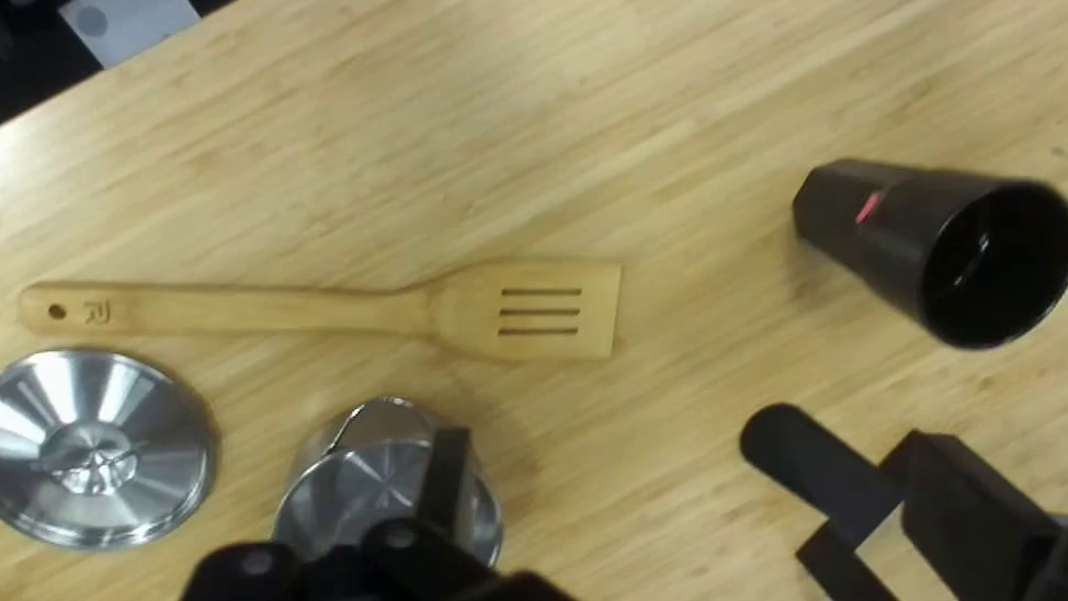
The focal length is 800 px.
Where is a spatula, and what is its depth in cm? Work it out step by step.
Position in the image: (304, 307)
Endpoints: (19, 318), (617, 309)
Apparent size = √((617 - 19)² + (318 - 309)²) = 598 px
Real size ≈ 29.7 cm
Distance = focal length × real size / apparent size = 800 × 29.7 / 598 = 39.7 cm
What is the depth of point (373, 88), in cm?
37.9
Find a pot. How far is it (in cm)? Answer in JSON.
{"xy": [364, 485], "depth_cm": 41.6}
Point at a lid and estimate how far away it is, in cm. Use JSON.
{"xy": [90, 449], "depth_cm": 41.3}
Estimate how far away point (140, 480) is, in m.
0.426
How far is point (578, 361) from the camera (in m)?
0.465
